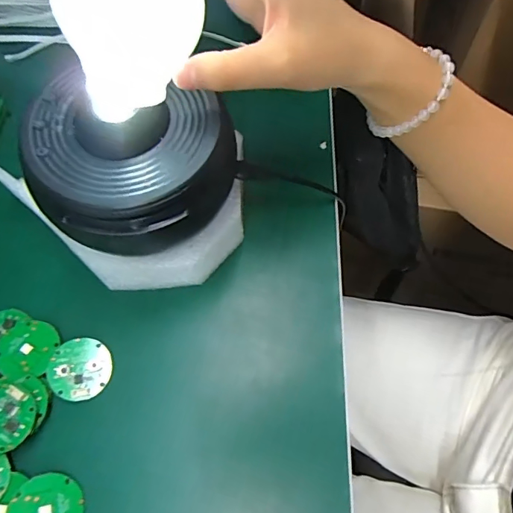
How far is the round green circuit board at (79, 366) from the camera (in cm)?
26.5
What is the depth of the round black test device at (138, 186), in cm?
23.3
